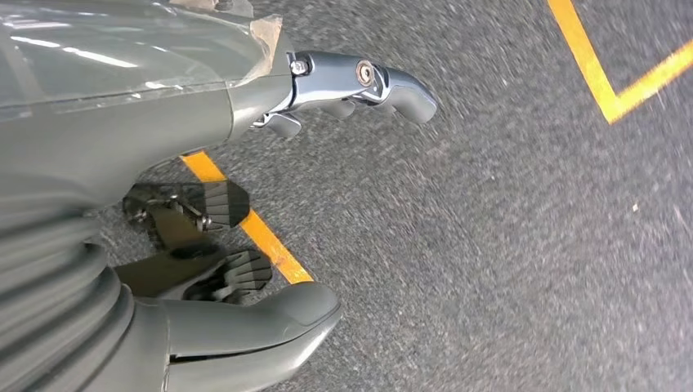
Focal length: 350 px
Prompt: Relative to the camera, is the point at (x=426, y=278) nearer than the point at (x=486, y=27)?
Response: no

Prompt: what's the real distance the point at (x=483, y=29) to the point at (x=486, y=27)
Measure in millimetres. Number only.
Response: 7

Prompt: What's the depth to the point at (x=404, y=158) (millimetres)? Number only.
Response: 618

Prompt: How far does the camera sit from the point at (x=527, y=19) (millimetres)? Number only.
Response: 602

Prompt: what depth is the point at (x=483, y=29) at
Measure in millimetres. Number only.
Response: 589

Prompt: Need depth of the point at (x=516, y=71) from the camera. Measure in millimetres. Number only.
Response: 623

Prompt: If you stretched a string from the point at (x=527, y=19) straight to the point at (x=426, y=278), how long would it be (millimetres)? Number only.
Response: 502

Prompt: How far is the point at (x=380, y=153) from where the picture was taken (millimetres)? Number only.
Response: 605

